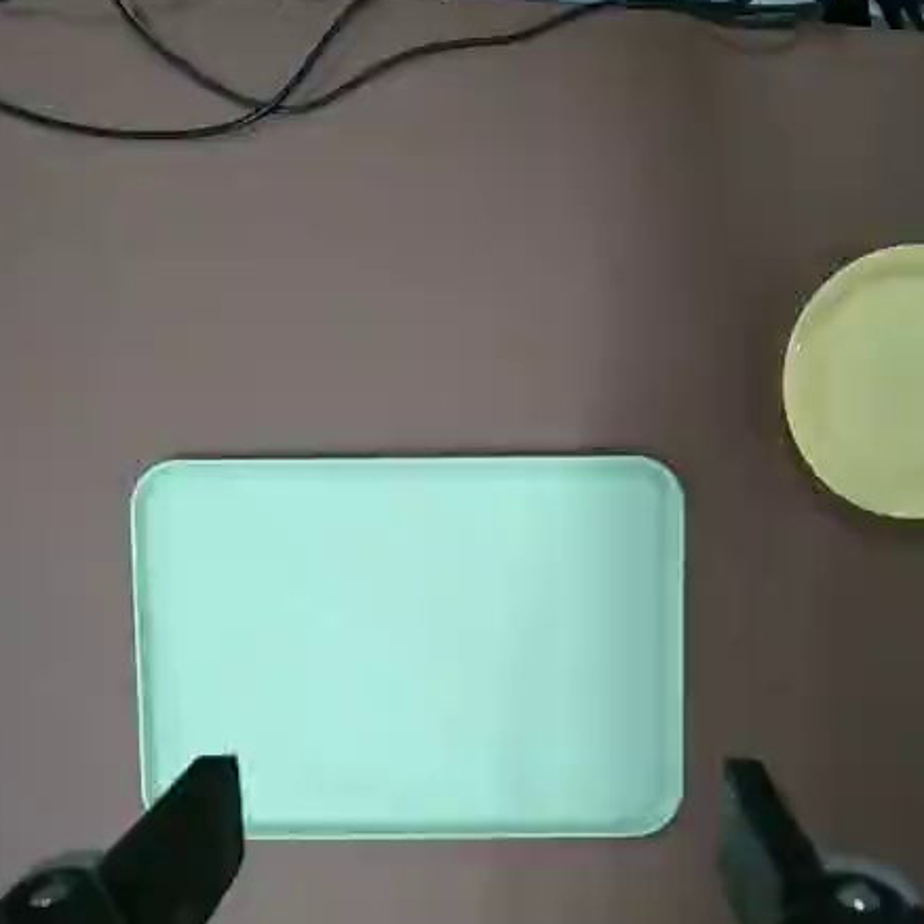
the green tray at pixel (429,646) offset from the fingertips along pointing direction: 411 millimetres
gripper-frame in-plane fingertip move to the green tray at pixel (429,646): 69 millimetres left; 102 millimetres down
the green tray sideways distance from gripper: 69 millimetres left
